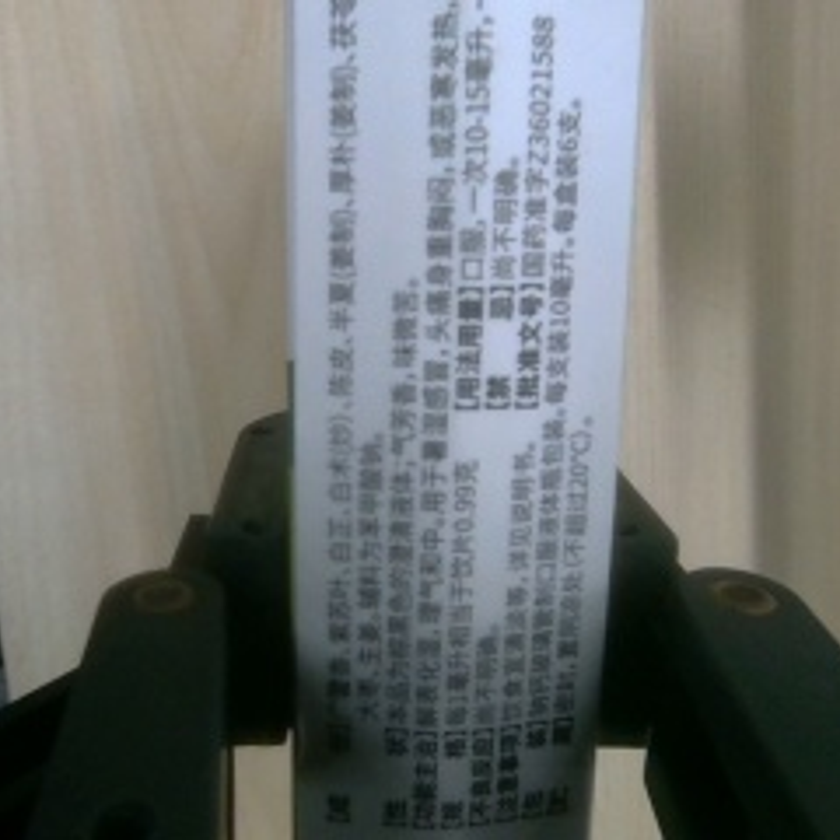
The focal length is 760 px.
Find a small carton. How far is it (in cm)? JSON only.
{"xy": [453, 351], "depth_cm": 6.5}
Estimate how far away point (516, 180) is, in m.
0.06
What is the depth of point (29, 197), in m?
0.17
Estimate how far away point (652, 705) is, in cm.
7.7
